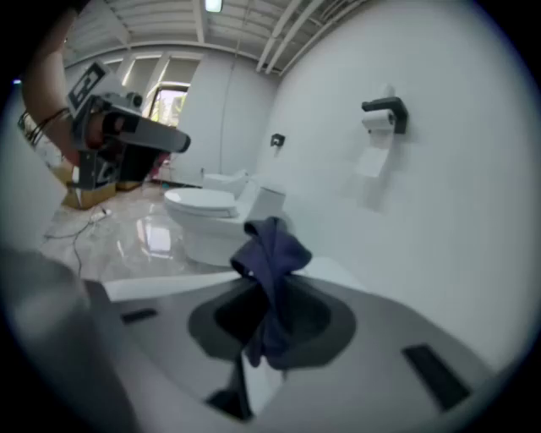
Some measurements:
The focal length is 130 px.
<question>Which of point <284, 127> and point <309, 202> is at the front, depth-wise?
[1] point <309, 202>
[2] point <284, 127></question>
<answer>1</answer>
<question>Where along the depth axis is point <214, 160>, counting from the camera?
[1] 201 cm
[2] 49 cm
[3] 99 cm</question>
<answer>1</answer>
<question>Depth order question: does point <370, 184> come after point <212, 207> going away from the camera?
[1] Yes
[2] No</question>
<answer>2</answer>
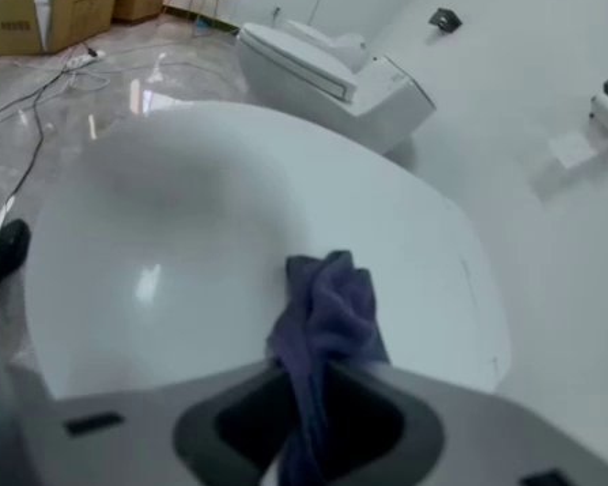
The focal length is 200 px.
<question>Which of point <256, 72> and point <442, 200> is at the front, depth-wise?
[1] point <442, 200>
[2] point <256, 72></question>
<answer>1</answer>
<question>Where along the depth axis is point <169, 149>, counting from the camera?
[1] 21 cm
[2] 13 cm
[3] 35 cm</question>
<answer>2</answer>
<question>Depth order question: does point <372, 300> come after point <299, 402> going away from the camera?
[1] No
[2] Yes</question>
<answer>2</answer>
